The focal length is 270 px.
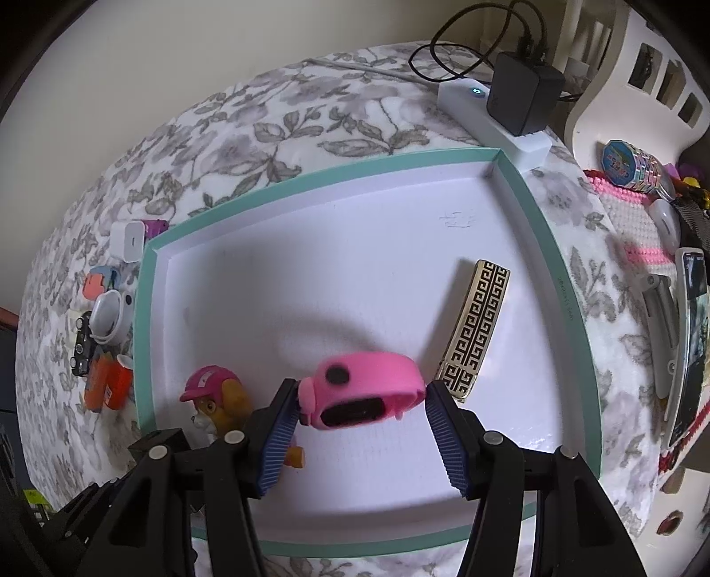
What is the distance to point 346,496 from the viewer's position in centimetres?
13.8

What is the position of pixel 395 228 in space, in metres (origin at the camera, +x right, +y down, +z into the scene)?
(0.024, -0.056, 0.175)

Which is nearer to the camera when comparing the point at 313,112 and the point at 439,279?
the point at 439,279

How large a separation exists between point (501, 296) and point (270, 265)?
0.15 metres

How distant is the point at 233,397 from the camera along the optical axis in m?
0.13

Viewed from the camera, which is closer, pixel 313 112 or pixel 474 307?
pixel 474 307

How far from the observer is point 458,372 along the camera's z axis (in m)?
0.13

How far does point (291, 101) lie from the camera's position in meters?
0.24

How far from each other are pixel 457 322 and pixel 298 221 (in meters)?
0.13

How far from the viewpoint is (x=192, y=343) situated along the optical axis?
0.574 ft

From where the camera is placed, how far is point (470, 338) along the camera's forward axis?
0.14 m

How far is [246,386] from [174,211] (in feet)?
0.63

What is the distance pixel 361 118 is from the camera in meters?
0.21

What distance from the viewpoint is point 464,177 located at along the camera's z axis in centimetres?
17.8

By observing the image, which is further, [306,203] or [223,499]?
[306,203]

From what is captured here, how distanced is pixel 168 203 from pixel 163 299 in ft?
0.35

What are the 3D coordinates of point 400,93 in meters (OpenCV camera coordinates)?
(0.042, -0.232, 0.218)
